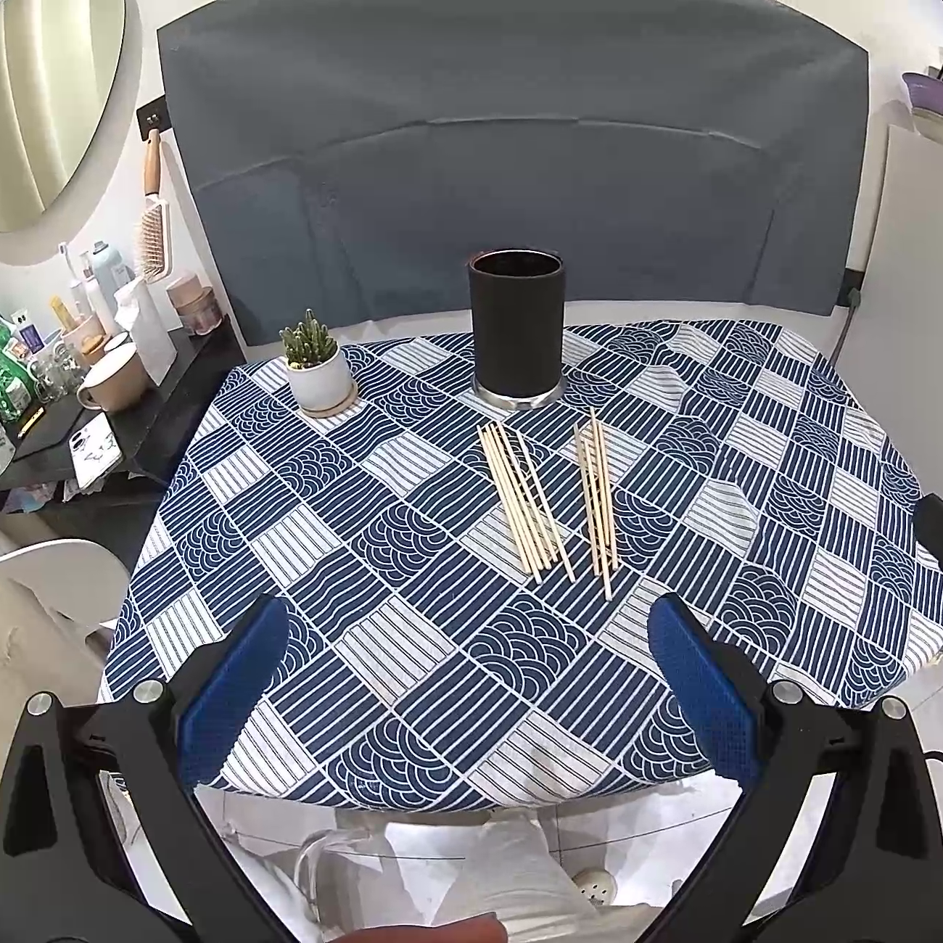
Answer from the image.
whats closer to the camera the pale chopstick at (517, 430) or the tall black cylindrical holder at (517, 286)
Closer: the tall black cylindrical holder
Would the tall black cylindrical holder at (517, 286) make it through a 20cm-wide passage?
yep
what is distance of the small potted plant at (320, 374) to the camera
The small potted plant at (320, 374) sits about 0.493m away.
